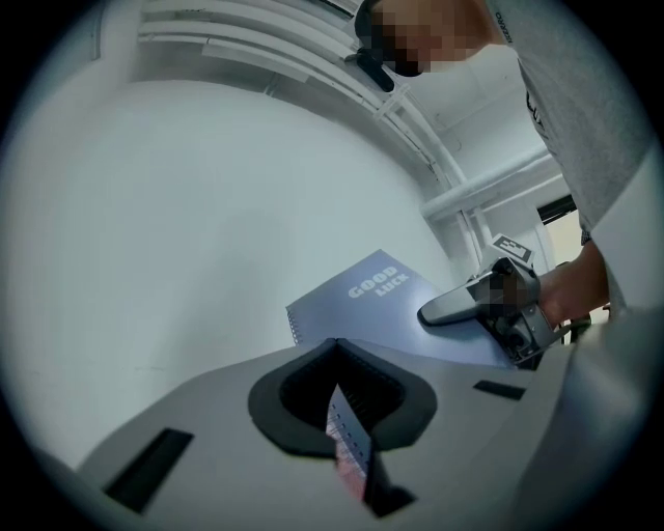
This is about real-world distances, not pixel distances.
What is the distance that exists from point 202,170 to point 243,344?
23.56 inches

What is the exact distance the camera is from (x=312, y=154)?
734 mm

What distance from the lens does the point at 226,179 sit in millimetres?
459

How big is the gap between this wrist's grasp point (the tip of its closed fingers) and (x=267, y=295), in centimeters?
38.7

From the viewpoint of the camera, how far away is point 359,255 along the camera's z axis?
27.43 inches

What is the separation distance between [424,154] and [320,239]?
4.652 ft

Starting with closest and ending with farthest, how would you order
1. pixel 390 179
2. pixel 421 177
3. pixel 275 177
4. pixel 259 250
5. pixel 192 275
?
pixel 192 275 → pixel 259 250 → pixel 275 177 → pixel 390 179 → pixel 421 177

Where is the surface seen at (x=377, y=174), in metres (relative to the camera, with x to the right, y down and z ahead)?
(0.318, -0.619, 1.007)

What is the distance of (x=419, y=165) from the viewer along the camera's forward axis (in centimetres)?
134.6

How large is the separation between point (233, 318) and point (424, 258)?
117.6cm

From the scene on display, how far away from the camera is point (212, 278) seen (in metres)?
0.368

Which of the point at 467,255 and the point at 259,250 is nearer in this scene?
the point at 259,250

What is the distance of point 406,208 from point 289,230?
94.4 centimetres

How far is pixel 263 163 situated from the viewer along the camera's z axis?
0.559 m

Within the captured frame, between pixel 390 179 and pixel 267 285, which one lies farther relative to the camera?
pixel 390 179

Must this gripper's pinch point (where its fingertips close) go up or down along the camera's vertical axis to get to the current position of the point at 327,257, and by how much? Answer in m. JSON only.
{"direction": "up", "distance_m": 0.069}

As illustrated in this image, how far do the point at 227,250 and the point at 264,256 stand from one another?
11.1 cm

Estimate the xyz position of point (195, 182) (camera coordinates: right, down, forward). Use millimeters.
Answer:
(-463, -271, 396)

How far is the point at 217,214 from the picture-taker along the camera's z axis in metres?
0.417

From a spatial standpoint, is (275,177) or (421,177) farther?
(421,177)

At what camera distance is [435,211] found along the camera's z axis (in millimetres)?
1192

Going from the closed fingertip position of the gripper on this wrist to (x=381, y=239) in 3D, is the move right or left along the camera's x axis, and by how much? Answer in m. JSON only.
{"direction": "right", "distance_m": 0.255}

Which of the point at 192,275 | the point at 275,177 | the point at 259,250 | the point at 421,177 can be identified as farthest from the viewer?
the point at 421,177

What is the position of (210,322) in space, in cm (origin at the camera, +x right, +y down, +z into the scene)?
(-32.0, 15.8, 33.5)

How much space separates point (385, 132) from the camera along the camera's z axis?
107.8cm

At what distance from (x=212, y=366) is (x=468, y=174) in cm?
212.9

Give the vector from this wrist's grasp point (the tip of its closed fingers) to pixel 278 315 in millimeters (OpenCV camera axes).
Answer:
(-168, 108, 328)
